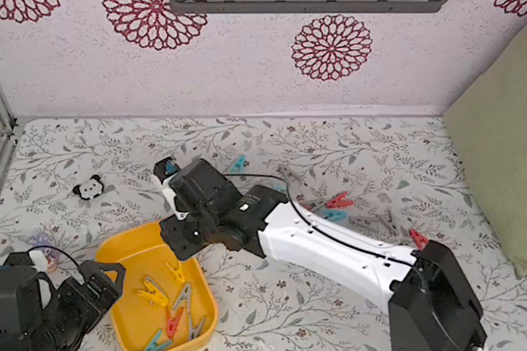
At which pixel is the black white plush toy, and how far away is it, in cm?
(87, 189), 109.0 cm
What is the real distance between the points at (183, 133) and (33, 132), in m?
0.34
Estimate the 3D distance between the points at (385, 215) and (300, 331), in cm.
30.3
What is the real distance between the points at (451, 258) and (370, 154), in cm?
63.8
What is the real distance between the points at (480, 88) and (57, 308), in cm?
93.7
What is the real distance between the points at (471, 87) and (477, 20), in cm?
14.1
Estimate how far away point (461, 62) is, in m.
1.17
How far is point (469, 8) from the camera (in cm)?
108.5
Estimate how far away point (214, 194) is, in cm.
71.0
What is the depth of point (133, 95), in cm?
123.7
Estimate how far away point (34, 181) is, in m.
1.13
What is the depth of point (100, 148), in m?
1.19
